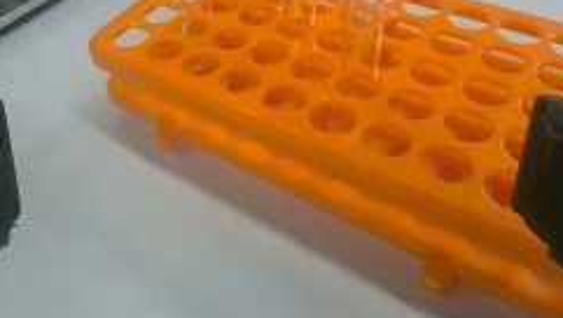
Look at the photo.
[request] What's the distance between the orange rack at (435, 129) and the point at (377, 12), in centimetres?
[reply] 4.9 centimeters
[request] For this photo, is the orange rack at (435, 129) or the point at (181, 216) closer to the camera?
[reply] The orange rack at (435, 129)
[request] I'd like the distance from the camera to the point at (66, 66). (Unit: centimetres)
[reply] 30.3 centimeters
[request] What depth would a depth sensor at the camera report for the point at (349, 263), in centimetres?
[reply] 21.7 centimeters
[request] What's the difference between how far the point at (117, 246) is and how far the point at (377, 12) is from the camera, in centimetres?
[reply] 3.0 centimeters
